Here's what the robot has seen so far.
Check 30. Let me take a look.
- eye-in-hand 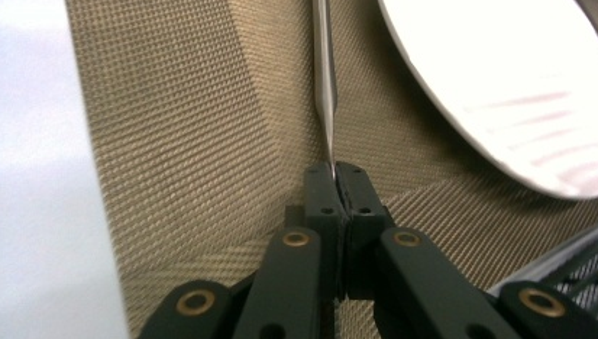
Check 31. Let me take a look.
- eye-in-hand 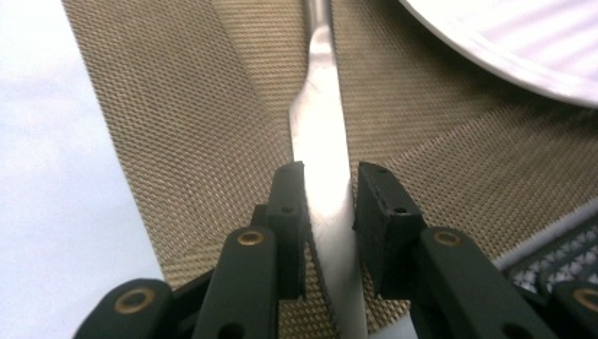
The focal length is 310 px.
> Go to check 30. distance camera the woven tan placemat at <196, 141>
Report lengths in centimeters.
10.4 centimetres
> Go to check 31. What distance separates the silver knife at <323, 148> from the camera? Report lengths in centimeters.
10.0 centimetres
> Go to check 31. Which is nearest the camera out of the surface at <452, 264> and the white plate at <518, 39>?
the surface at <452, 264>
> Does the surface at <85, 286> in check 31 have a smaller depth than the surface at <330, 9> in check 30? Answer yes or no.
yes
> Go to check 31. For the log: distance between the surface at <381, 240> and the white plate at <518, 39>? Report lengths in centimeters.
12.4 centimetres
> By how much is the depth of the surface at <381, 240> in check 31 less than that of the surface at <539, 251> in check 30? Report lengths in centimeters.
8.0 centimetres
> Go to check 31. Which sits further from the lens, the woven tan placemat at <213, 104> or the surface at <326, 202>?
the woven tan placemat at <213, 104>
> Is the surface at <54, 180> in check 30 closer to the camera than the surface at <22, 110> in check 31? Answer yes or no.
yes
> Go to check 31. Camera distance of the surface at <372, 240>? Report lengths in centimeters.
8.1 centimetres
